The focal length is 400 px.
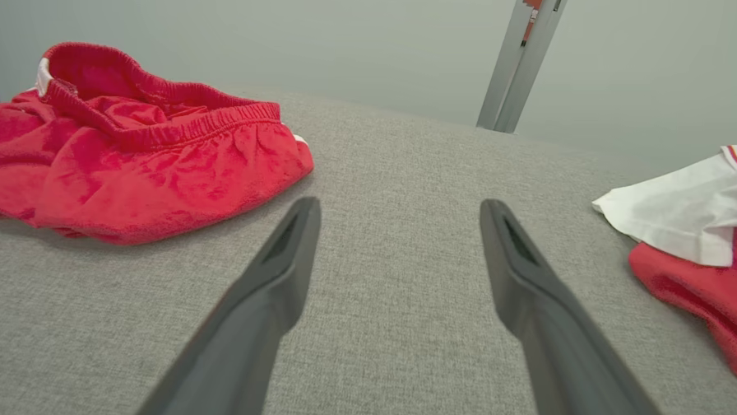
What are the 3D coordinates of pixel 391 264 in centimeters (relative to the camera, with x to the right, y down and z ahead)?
(1.4, 3.4, 24.6)

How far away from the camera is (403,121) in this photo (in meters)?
0.425

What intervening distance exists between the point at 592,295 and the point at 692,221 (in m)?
0.089

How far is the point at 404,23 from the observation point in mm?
660

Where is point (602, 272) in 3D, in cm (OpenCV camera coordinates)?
(15.7, 4.4, 26.4)

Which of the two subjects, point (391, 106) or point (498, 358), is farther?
point (391, 106)

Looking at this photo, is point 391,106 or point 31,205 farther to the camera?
point 391,106

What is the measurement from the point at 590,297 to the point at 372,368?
0.483ft

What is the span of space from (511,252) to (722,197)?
26.0 cm

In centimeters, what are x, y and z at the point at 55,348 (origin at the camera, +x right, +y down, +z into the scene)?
(-13.9, 6.3, 18.3)

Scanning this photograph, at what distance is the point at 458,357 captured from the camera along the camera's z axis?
0.672 ft

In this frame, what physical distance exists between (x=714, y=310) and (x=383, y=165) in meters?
0.240

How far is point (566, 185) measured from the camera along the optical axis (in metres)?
0.355

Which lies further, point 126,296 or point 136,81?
point 136,81

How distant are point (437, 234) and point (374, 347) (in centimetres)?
9.6

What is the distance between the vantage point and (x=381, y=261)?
0.247m

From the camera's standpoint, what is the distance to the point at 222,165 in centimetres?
25.5

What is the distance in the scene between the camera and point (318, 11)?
26.02 inches

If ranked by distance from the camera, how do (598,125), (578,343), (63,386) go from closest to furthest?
(578,343), (63,386), (598,125)

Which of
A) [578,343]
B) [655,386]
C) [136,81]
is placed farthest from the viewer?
[136,81]

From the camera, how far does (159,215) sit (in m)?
0.223

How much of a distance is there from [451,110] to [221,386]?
73.5cm

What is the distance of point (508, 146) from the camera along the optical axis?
41.7 centimetres
